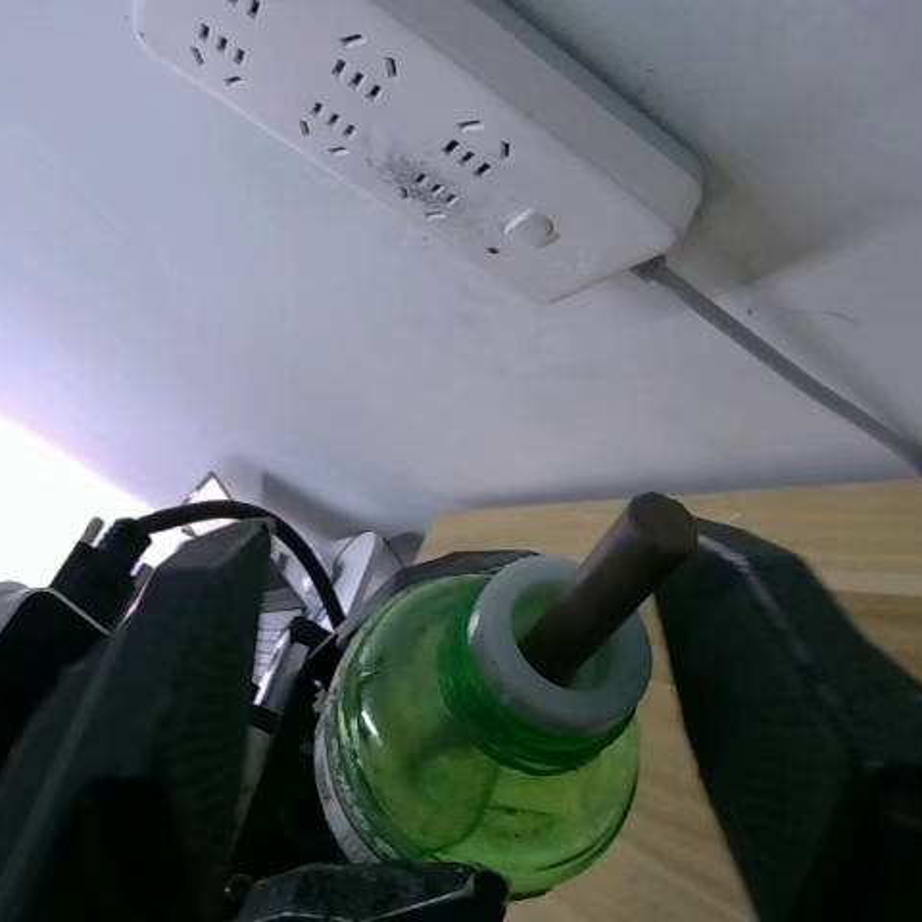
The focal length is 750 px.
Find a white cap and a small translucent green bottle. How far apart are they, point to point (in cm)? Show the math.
White cap: at (607, 686), depth: about 8.4 cm
Small translucent green bottle: at (454, 757), depth: about 8.9 cm
Difference across the image: about 2.0 cm
Depth difference = 8.9 - 8.4 = 0.5 cm
Straight-line distance = sqrt(difference across the image^2 + depth difference^2) = sqrt(2.0^2 + 0.5^2) = 2.1 cm
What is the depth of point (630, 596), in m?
0.075
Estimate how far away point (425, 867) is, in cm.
9.1
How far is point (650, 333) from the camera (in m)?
0.361
